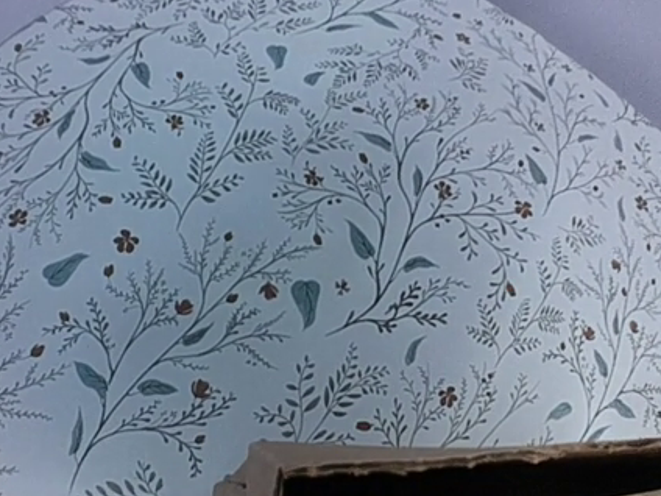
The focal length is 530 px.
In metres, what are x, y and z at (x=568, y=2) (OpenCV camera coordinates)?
(0.303, -0.303, 0.574)

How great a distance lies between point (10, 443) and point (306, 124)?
0.313 metres

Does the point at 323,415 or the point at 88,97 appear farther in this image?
the point at 88,97

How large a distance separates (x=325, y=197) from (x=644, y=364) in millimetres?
304

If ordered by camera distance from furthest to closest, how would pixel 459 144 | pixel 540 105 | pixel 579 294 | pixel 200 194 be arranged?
pixel 540 105 → pixel 459 144 → pixel 579 294 → pixel 200 194

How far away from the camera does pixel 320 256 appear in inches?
14.28

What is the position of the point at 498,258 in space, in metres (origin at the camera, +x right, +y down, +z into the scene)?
(0.131, 0.007, 0.401)

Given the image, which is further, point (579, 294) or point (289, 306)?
point (579, 294)

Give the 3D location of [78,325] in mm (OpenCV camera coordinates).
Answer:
(-154, 48, 299)

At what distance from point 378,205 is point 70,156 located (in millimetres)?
230

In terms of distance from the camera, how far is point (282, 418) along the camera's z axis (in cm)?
30.7

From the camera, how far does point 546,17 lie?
0.606 metres

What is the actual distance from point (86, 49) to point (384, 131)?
0.264 metres

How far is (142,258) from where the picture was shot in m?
0.331

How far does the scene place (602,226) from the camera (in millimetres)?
450

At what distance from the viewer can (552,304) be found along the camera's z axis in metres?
0.395

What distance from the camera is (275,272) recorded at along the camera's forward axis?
349mm

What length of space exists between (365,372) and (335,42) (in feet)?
0.988

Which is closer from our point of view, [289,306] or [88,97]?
[289,306]

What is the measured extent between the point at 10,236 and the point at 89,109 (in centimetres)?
12.0

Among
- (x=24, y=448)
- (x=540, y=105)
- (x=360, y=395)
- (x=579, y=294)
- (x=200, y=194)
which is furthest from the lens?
(x=540, y=105)

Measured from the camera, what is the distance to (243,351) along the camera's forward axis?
0.320 meters

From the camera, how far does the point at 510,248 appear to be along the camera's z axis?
1.338ft
